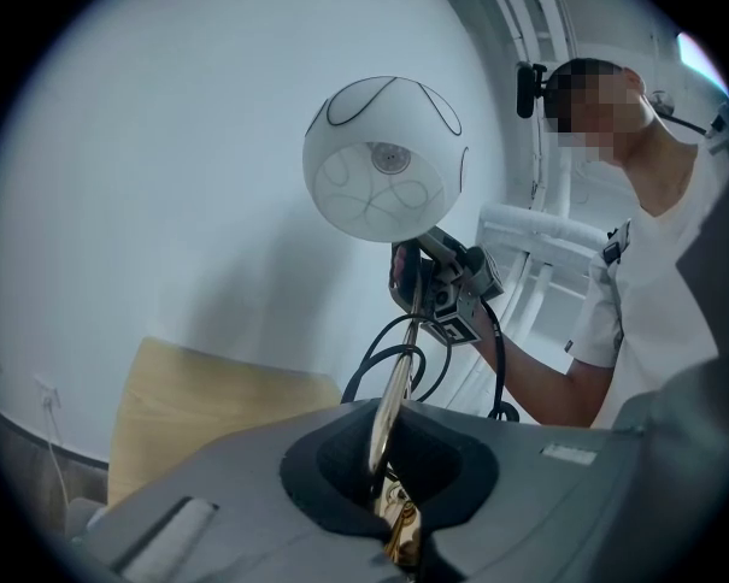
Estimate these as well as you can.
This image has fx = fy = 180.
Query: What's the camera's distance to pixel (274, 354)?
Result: 524 mm
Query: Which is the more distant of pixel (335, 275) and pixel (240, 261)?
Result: pixel (335, 275)
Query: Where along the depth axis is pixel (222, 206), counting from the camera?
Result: 321 mm
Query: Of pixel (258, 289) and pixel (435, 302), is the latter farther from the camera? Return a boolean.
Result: false
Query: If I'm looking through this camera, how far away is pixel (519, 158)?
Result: 1251 mm
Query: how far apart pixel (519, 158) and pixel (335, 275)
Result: 2233 mm
